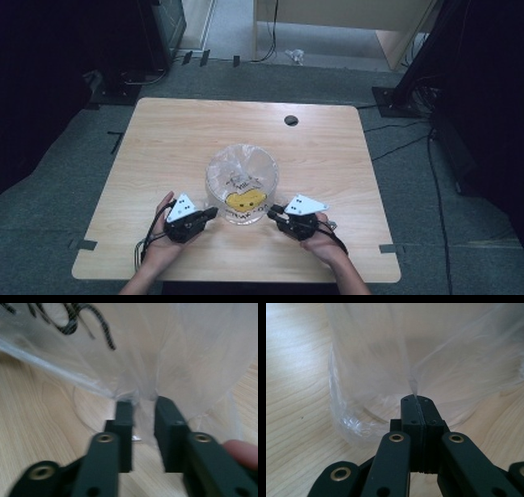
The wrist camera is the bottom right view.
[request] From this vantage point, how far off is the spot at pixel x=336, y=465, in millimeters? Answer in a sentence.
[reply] The camera is separated from the spot at pixel x=336, y=465 by 60 millimeters.
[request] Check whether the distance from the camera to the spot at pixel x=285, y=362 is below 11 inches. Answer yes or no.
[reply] yes
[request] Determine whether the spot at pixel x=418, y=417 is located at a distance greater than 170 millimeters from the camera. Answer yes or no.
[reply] no
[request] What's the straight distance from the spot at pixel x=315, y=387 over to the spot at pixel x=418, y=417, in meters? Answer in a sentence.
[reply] As the crow flies, the spot at pixel x=315, y=387 to the spot at pixel x=418, y=417 is 0.118 meters.
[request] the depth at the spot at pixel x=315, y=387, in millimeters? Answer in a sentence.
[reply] The distance from the camera to the spot at pixel x=315, y=387 is 164 millimeters.
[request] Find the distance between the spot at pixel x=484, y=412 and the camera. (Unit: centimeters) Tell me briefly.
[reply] The depth of the spot at pixel x=484, y=412 is 16.6 centimeters.
